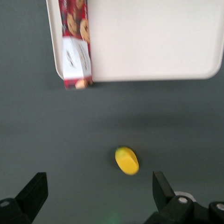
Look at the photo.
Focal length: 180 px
- Depth reading at the tray at column 157, row 37?
A. 38.4 cm B. 27.1 cm
- A.
- How far is the spot at column 176, row 142 from where the picture was taken?
A. 169.5 cm B. 320.3 cm C. 47.5 cm D. 89.7 cm
- C.
- Is the spot at column 171, row 211 more than 12 cm from where the picture was taken?
A. No B. Yes
- A.
- At what distance from the camera does the spot at column 33, row 120 appear?
A. 45.8 cm B. 146.0 cm C. 25.6 cm D. 81.7 cm
- A.
- Which one's nearer, the spot at column 77, row 177 or the spot at column 96, row 70?
A. the spot at column 77, row 177 B. the spot at column 96, row 70
- B.
- Can you tell how far the spot at column 76, row 147 is from the camera?
A. 19.2 cm B. 30.5 cm C. 48.4 cm
- C.
- Roughly how far is the spot at column 176, row 142 from the tray at column 157, row 37 in the actual scene?
A. 12.1 cm B. 2.5 cm C. 5.5 cm D. 26.4 cm
- D.
